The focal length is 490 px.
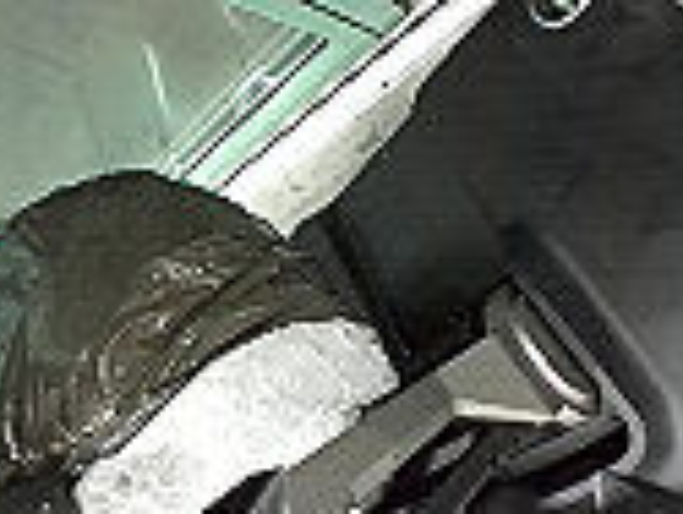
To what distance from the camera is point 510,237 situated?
45.3cm

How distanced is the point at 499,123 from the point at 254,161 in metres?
0.664

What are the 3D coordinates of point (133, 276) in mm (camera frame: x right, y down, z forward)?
(-144, 13, 357)

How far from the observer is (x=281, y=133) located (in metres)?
0.982

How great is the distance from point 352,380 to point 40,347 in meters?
0.217

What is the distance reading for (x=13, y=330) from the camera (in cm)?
38.4

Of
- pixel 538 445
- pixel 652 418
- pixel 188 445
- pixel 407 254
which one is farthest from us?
pixel 407 254

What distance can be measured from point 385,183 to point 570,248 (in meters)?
0.220

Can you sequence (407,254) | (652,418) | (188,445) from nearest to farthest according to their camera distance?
1. (188,445)
2. (652,418)
3. (407,254)

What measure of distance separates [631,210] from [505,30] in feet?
0.664

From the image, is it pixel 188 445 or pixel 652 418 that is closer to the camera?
pixel 188 445

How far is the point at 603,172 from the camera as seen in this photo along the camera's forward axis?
40.5 centimetres

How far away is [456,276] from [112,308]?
0.313m

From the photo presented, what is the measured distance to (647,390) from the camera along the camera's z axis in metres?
0.384

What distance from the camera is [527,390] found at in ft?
1.158

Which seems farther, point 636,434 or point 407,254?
point 407,254

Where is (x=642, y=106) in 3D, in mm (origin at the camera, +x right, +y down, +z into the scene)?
(244, -123, 385)

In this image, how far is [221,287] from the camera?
35.7cm

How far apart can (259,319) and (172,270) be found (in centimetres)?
7.3

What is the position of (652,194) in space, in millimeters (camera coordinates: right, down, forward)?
(252, -51, 383)

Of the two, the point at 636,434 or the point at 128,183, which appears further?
the point at 128,183

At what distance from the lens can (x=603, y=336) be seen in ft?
1.323

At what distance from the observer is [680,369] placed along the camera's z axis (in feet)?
1.219
